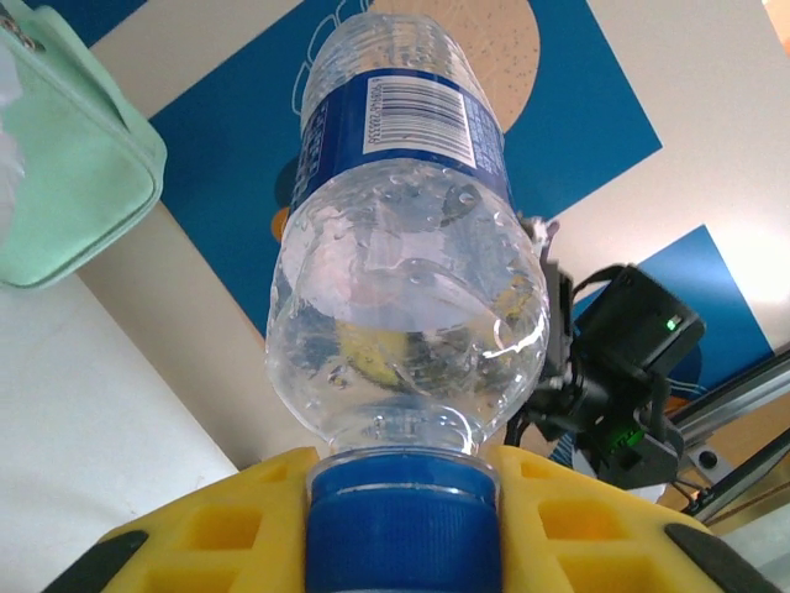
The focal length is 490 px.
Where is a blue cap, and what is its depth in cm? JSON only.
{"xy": [399, 521], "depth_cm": 6.4}
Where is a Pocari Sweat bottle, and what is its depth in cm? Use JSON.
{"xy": [407, 336], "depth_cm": 7.9}
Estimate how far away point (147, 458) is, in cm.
56.3
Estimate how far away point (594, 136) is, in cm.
64.7
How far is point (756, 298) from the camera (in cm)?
69.0
